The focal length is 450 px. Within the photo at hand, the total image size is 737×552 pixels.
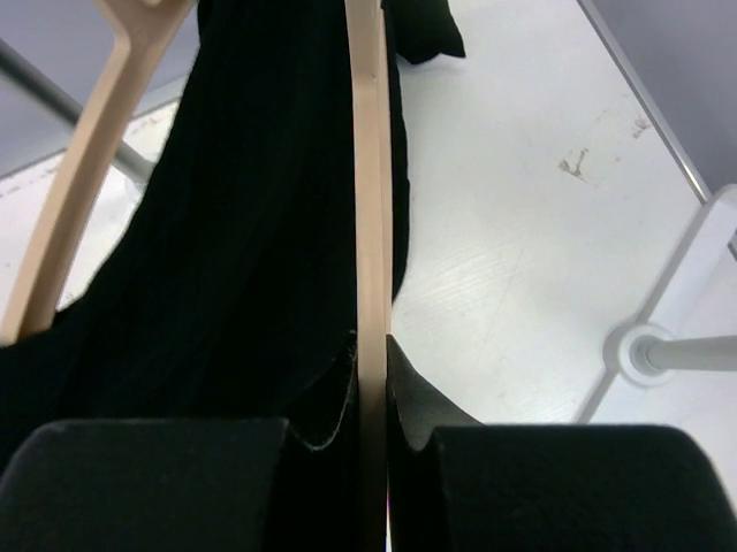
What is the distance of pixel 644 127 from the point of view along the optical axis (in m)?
0.47

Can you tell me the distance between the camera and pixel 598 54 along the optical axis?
1.598 ft

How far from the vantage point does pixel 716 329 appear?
43.2 centimetres

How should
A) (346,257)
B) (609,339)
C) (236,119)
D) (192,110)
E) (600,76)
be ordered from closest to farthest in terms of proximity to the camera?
(192,110) → (236,119) → (346,257) → (609,339) → (600,76)

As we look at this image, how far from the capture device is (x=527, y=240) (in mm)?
458

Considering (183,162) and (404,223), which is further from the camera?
(404,223)

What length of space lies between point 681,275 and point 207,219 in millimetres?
424

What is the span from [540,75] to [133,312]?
18.56 inches

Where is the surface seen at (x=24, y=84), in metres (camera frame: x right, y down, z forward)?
(-0.227, -0.128, 0.288)

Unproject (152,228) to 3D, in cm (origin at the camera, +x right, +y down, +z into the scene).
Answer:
(-9.6, -2.4, 19.3)

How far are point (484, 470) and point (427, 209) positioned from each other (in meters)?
0.45

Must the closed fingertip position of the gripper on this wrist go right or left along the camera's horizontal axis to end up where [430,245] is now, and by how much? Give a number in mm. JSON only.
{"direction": "right", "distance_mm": 55}

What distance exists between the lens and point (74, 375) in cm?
16.5

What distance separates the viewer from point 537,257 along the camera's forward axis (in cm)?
45.4

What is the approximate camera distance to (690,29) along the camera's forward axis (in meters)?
0.43

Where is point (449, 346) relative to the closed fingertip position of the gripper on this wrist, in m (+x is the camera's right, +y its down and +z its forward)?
(0.072, 0.044, 0.295)

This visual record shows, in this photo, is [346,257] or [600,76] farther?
[600,76]

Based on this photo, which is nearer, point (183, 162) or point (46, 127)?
point (183, 162)

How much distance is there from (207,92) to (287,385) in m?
0.24

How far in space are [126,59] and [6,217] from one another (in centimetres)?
46.8

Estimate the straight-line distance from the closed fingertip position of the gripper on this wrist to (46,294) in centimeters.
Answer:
11.5

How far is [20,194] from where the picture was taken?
1.642ft

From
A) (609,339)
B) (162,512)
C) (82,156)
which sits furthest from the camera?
(609,339)

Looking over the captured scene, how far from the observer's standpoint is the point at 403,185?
1.472ft

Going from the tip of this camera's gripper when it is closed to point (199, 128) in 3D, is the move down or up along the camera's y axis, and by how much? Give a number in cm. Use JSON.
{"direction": "up", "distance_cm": 8.8}

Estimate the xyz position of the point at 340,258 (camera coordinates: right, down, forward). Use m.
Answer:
(-0.032, -0.021, 0.386)
